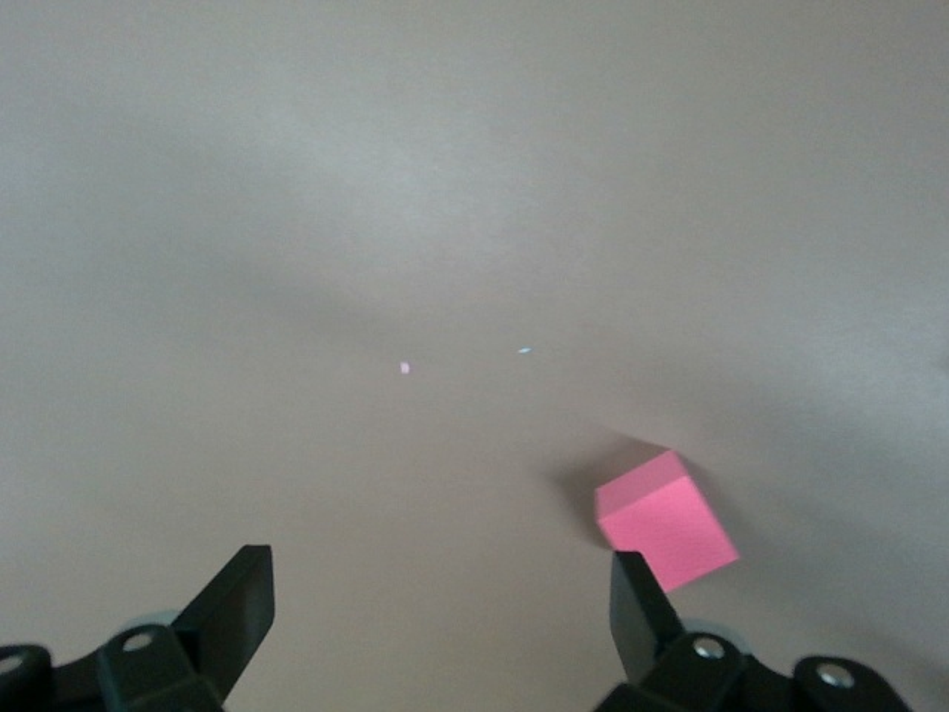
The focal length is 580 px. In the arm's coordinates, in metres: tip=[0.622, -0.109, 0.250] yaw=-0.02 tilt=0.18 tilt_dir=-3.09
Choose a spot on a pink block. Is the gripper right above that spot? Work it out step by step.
Pink block: at (654, 512)
Where the gripper would land: (529, 413)
Offset right in the picture ≈ 0.080 m
Offset up in the picture ≈ -0.046 m
Picture right, in the arm's axes = (cos(yaw), sin(yaw)) = (cos(-0.02), sin(-0.02)) = (1.000, -0.020)
Picture up, in the arm's axes = (-sin(yaw), cos(yaw)) = (0.020, 1.000)
Move = offset right × picture right + offset up × picture up = 0.080 × (1.000, -0.020) + (-0.046) × (0.020, 1.000) = (0.079, -0.048) m
Goal = tip + move = (0.622, -0.109) + (0.079, -0.048) = (0.701, -0.157) m
Distance to move = √(0.079² + (-0.048)²) = 0.092 m
Lined up (within 0.02 m)? 0.092 ≥ 0.02, so no
